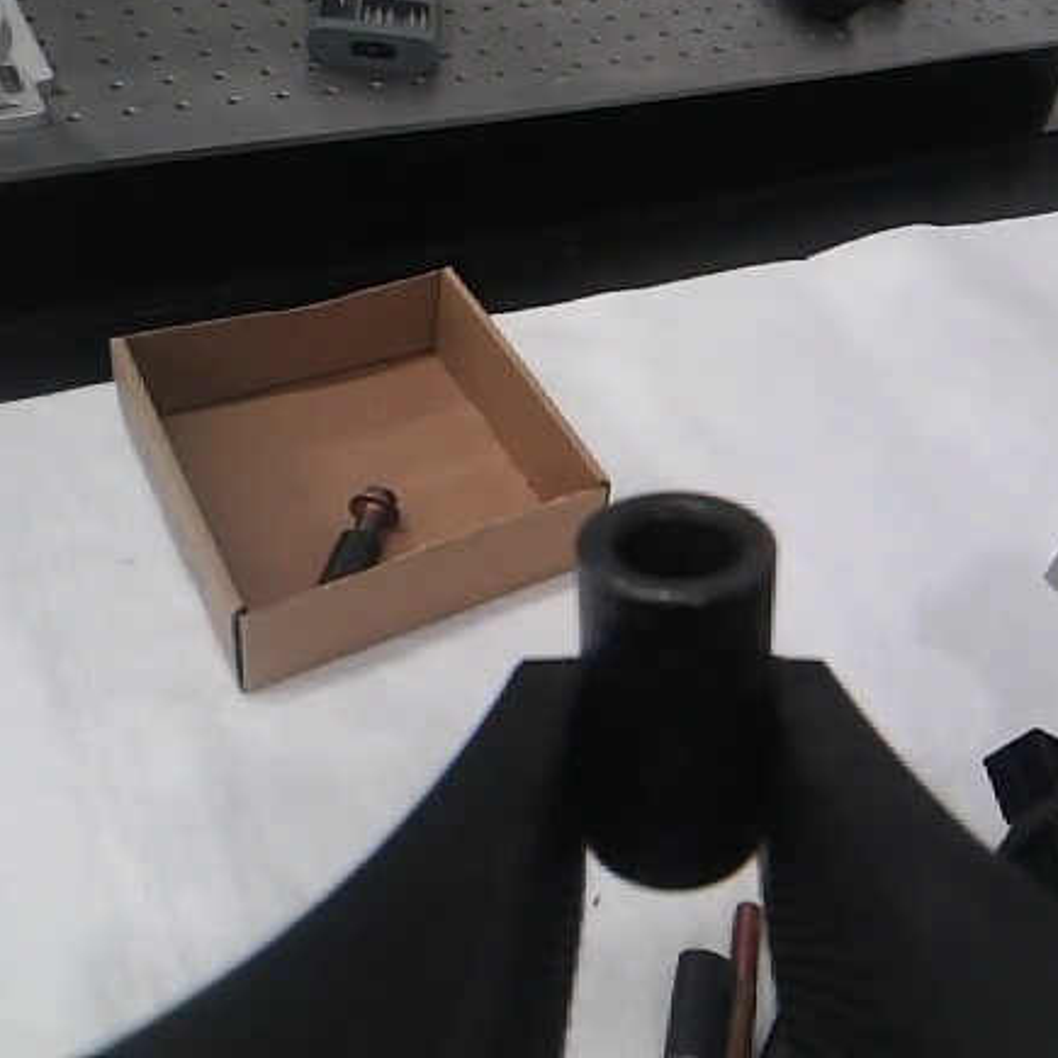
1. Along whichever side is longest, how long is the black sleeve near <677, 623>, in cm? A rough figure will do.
4 centimeters
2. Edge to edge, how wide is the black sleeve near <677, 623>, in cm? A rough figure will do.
2 centimeters
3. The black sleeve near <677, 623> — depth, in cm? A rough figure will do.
10 centimeters
